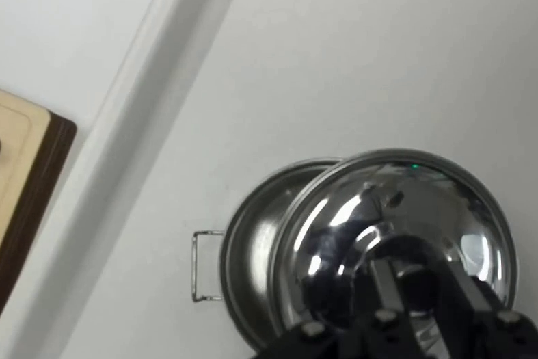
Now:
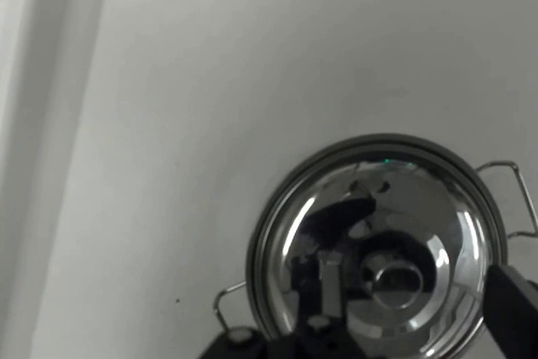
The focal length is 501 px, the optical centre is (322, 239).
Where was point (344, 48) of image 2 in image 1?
[378, 122]
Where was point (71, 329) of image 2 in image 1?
[119, 300]
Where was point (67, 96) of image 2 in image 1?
[163, 122]
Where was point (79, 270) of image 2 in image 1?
[137, 254]
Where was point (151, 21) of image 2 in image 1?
[236, 80]
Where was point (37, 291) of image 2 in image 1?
[103, 263]
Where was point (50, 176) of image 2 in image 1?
[135, 178]
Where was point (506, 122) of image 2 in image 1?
[507, 203]
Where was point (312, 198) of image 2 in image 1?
moved
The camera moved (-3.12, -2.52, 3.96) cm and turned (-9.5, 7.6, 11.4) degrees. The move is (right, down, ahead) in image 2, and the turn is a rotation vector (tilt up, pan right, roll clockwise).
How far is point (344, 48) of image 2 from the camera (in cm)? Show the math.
In image 1: (378, 122)
Lens distortion: small
Without the rotation = (378, 122) rotated by (9.5, -7.6, -11.4) degrees = (279, 28)
Parallax in x = 279 − 344 = -65 px
Pixels from centre = 279 − 322 = -43 px
Depth = (focal length × move right − pixels from centre × move ahead) ÷ parallax = (501 × (-3.12) − (-43) × 3.96) ÷ (-65) = (-1563.12 − (-170.28)) ÷ (-65) = -1392.84 ÷ (-65) = 21.4 cm
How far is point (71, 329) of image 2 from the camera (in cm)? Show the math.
In image 1: (119, 300)
Lens distortion: small
Without the rotation = (119, 300) rotated by (9.5, -7.6, -11.4) degrees = (49, 266)
Parallax in y = 266 − 329 = -63 px
Pixels from centre = 266 − 239 = 27 px
Depth = (focal length × move down − pixels from centre × move ahead) ÷ parallax = (501 × (-2.52) − 27 × 3.96) ÷ (-63) = (-1262.52 − 106.92) ÷ (-63) = -1369.44 ÷ (-63) = 21.7 cm
